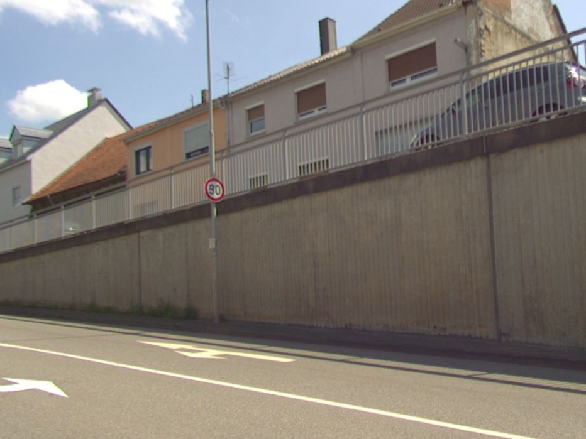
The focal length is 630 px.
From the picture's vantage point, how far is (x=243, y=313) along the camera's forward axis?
50.5 ft

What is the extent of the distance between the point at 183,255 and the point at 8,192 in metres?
32.7

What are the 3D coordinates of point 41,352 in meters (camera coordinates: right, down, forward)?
(-4.57, 2.41, 12.15)

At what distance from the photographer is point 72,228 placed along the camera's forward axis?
908 inches

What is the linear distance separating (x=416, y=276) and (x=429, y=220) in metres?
1.04

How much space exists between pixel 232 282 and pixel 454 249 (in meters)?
6.64

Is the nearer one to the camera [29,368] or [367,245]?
[29,368]

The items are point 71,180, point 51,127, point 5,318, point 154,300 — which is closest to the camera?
point 154,300

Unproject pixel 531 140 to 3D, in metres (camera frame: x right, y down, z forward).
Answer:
(3.85, -1.24, 9.81)

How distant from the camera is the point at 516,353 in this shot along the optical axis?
8720 mm

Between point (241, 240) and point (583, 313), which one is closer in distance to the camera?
point (583, 313)

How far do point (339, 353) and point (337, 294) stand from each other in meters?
2.74

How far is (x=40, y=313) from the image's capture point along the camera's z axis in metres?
22.4

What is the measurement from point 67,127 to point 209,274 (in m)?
32.7

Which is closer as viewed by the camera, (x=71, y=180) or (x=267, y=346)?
(x=267, y=346)

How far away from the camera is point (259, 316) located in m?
14.9

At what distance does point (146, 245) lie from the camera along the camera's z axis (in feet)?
62.4

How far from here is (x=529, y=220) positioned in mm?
9847

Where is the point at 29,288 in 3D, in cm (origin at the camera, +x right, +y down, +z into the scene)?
(-990, 260, 2536)

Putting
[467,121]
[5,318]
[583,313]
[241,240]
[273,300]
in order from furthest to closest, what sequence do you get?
[5,318]
[241,240]
[273,300]
[467,121]
[583,313]

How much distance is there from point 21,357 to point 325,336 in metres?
5.29

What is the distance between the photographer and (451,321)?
1084cm

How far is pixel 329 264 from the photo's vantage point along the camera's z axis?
13221mm
